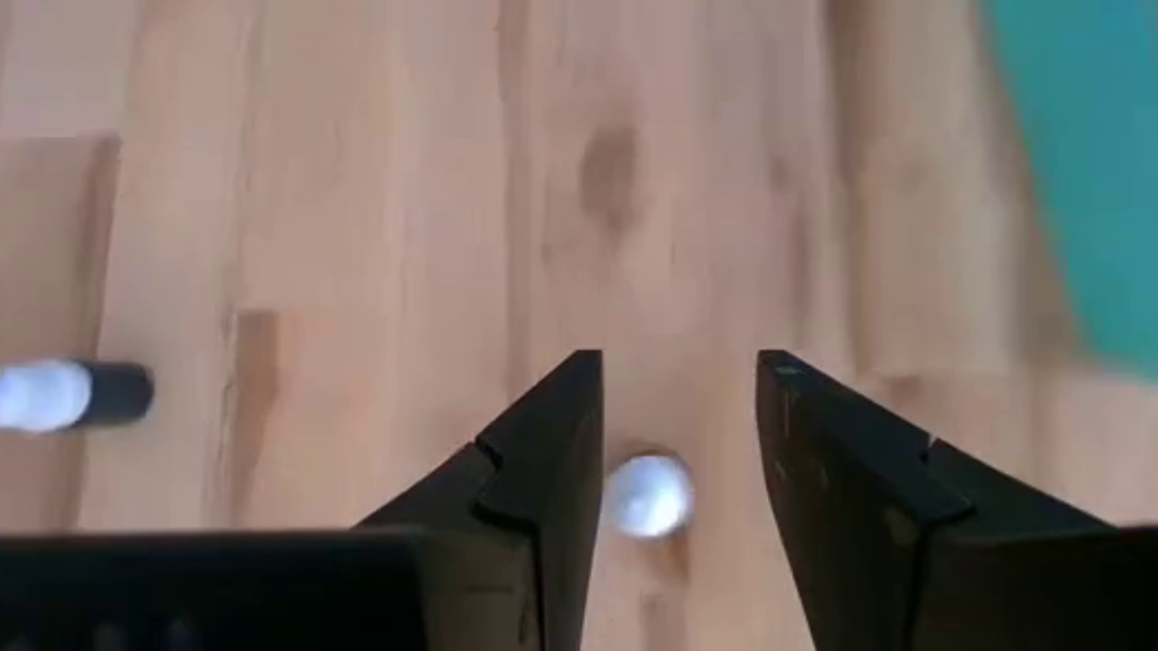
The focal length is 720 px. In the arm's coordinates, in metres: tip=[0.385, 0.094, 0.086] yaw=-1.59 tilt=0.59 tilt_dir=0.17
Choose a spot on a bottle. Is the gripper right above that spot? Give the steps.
Bottle: pixel (47, 395)
Spot straight below the gripper: (699, 396)
Offset right in the image: about -0.162 m
Offset up in the image: about -0.002 m
Image right, in the arm's axes = (cos(yaw), sin(yaw)) = (cos(-1.59), sin(-1.59)) = (-0.019, -1.000)
Image up, in the arm's axes = (-sin(yaw), cos(yaw)) = (1.000, -0.019)
Move = offset right * image right + offset up * image up = -0.162 * (-0.019, -1.000) + (-0.002) * (1.000, -0.019) = (0.001, 0.162) m
New position = tip + move = (0.385, 0.094) + (0.001, 0.162) = (0.386, 0.256) m
Length of the move = sqrt(0.001^2 + 0.162^2) = 0.162 m
Lined up (within 0.02 m)? 0.162 >= 0.02, so no
